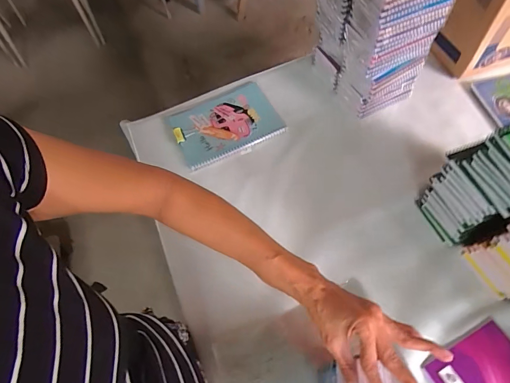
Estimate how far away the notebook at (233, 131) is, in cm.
73.8
